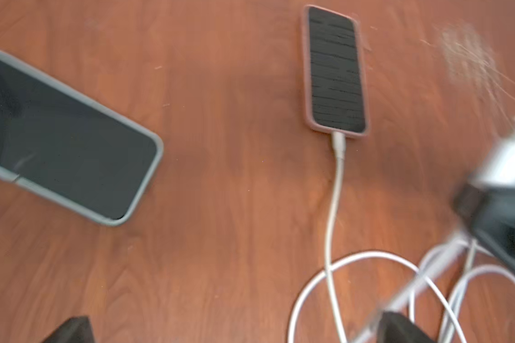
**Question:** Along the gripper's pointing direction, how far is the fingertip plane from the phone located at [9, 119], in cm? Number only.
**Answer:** 14.3

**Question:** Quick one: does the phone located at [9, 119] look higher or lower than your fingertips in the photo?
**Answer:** higher

